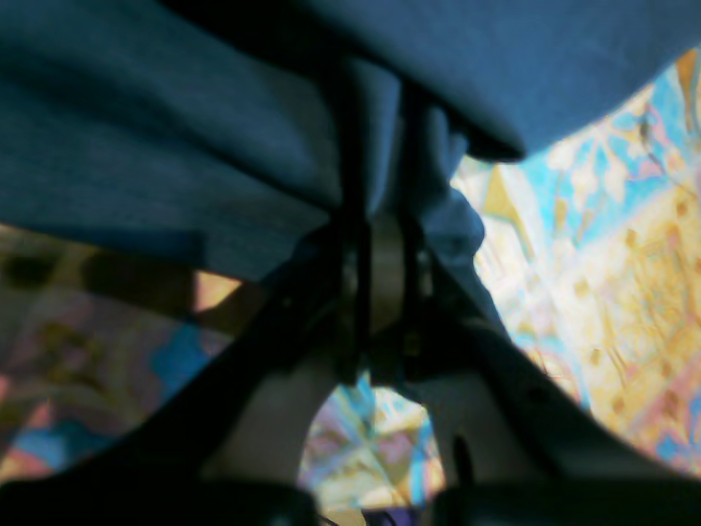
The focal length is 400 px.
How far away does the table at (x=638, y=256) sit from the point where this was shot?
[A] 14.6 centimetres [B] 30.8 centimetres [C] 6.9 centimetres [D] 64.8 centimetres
A
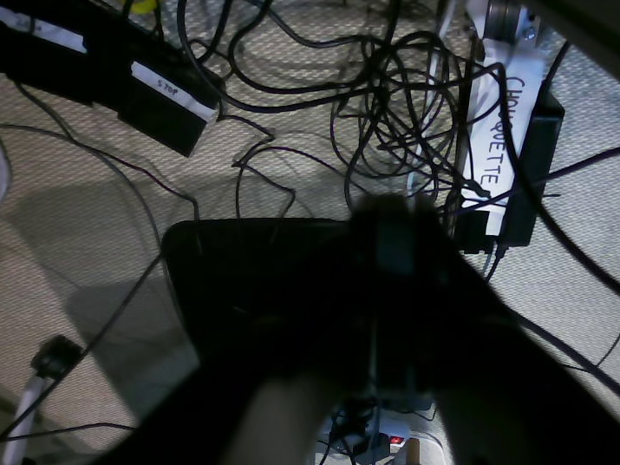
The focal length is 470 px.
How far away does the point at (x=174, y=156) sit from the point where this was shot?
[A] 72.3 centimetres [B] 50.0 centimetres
A
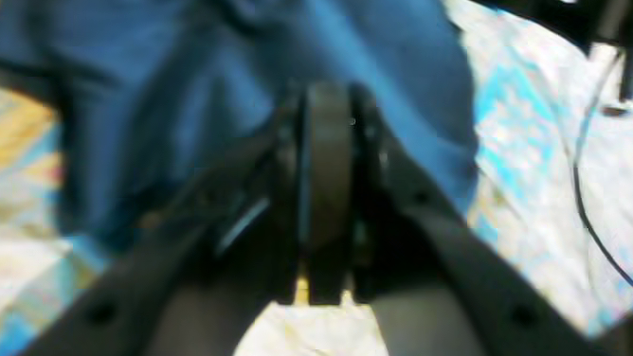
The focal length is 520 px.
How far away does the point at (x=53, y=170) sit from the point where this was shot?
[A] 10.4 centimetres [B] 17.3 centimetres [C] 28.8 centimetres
B
